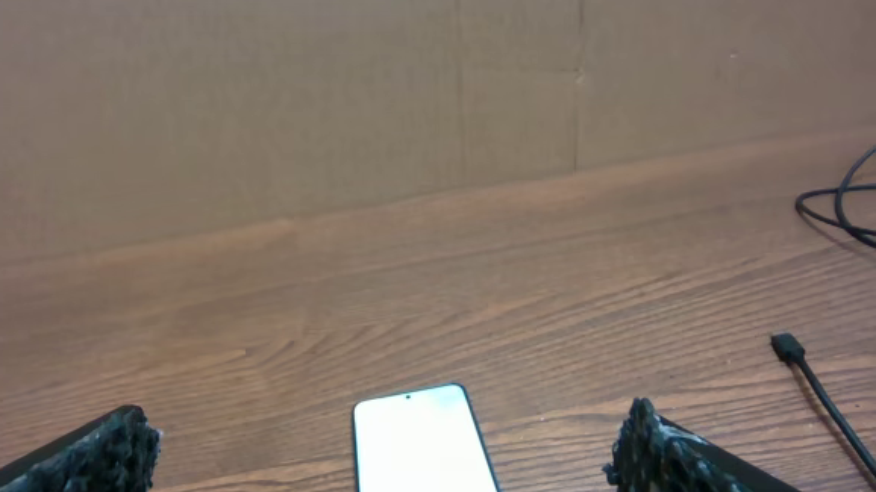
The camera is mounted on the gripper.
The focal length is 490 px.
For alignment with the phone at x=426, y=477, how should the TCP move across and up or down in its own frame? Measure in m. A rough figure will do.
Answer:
0.02 metres right, 0.15 metres down
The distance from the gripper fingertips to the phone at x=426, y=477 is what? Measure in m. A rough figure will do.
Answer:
0.20 metres
